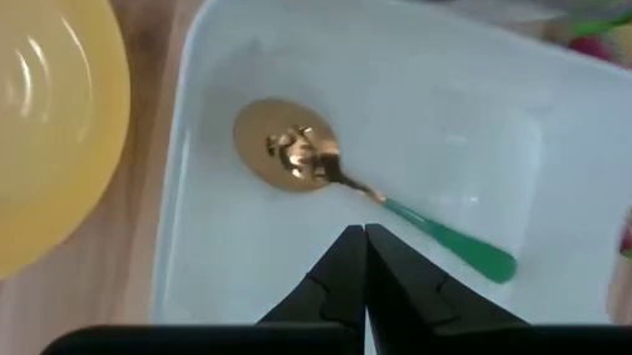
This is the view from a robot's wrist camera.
> What distance is the gold spoon at (x=311, y=157) from the camera at?
[1] 301 millimetres [2] 530 millimetres [3] 97 millimetres [4] 171 millimetres
[4] 171 millimetres
> The point at (x=435, y=188) is how far from the gold spoon at (x=311, y=157)?
[1] 65 millimetres [2] 29 millimetres [3] 43 millimetres [4] 99 millimetres
[1] 65 millimetres
> Of the point at (x=397, y=299) and the point at (x=483, y=42), is the latter farther from the camera?
[1] Yes [2] No
[1] Yes
> Where along the depth axis is the point at (x=76, y=203), counting from the camera?
[1] 114 millimetres [2] 224 millimetres
[1] 114 millimetres
> Hey, which is nearer the camera, the point at (x=40, y=100) or the point at (x=434, y=47)?
[1] the point at (x=40, y=100) [2] the point at (x=434, y=47)
[1] the point at (x=40, y=100)
> Guess how far the point at (x=132, y=287) is from the lens.
[1] 83 millimetres [2] 232 millimetres [3] 165 millimetres [4] 117 millimetres
[3] 165 millimetres
